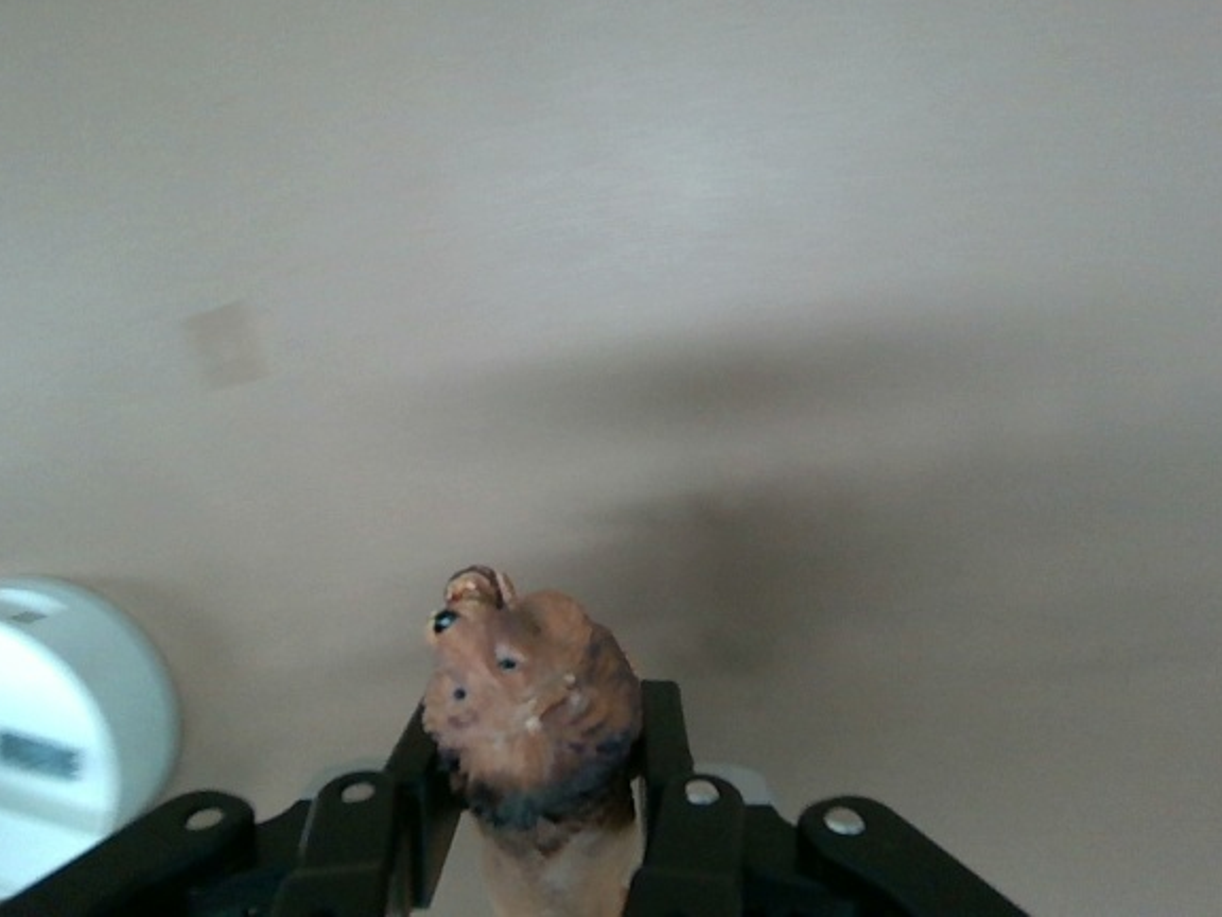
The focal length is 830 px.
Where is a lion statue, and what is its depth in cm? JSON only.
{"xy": [535, 703], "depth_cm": 12.3}
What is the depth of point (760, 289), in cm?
28.3
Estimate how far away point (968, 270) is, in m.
0.28
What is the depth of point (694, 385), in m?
0.29
